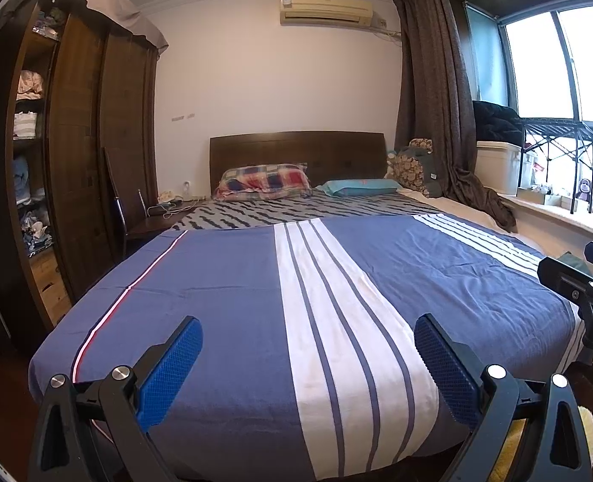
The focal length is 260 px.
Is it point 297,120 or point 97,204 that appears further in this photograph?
point 297,120

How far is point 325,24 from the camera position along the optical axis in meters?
1.747

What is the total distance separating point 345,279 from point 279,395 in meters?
0.336

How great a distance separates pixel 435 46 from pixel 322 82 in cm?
101.6

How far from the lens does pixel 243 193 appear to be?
1726mm

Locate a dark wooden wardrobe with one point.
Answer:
(81,175)

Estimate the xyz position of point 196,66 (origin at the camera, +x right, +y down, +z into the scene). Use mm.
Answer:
(-911, -1539, 1818)

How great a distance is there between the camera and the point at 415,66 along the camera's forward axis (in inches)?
65.65

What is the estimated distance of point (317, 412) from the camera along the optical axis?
0.282 meters

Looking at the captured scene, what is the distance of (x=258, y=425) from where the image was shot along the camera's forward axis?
0.900 feet

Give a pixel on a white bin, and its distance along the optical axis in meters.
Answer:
(496, 166), 1.192 meters

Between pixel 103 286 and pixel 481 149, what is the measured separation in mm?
2000

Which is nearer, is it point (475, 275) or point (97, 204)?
point (475, 275)

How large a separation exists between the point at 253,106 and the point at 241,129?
0.223 meters

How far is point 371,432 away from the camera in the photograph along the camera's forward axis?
281mm

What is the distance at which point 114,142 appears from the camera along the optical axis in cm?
141.2

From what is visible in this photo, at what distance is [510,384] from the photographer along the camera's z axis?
0.050 meters

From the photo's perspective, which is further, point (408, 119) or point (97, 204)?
point (408, 119)

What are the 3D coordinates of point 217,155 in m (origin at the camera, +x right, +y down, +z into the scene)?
(-0.657, -0.705, 2.007)
